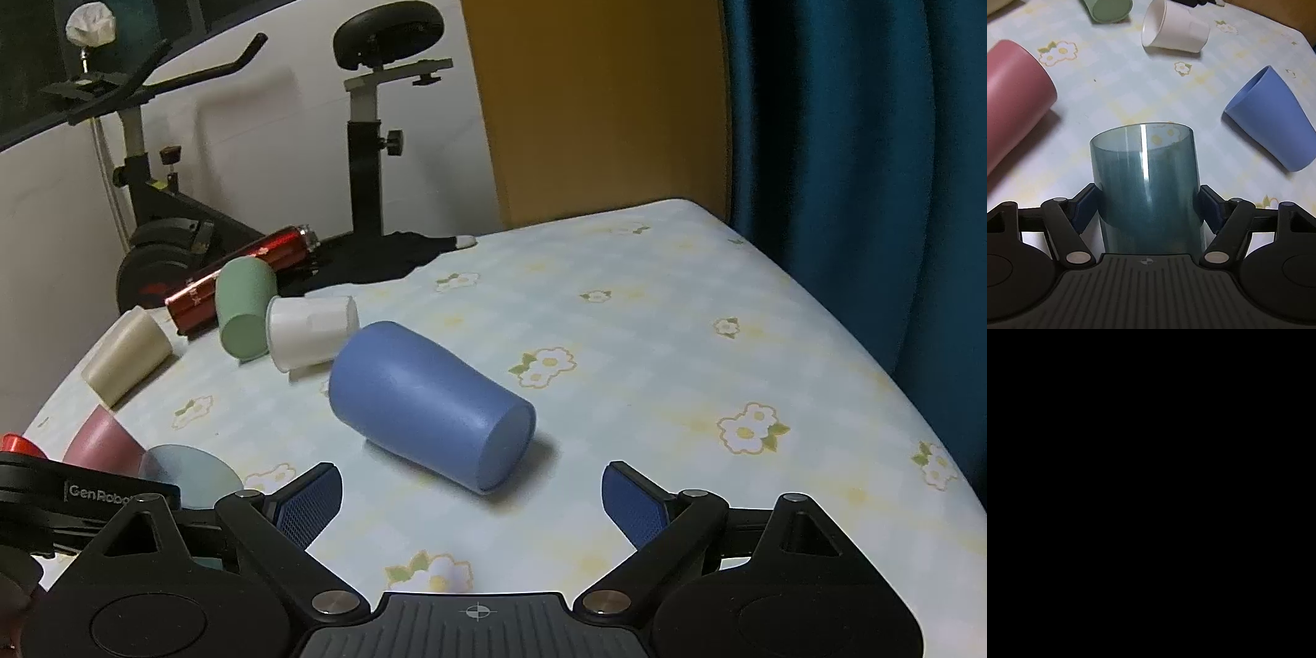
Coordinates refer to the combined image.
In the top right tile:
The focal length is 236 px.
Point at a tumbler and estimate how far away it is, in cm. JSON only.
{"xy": [1145, 190], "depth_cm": 11.4}
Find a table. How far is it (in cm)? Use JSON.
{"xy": [1114, 84], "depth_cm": 22.3}
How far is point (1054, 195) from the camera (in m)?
0.159
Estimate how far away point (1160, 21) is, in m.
0.235
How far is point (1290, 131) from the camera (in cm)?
19.5
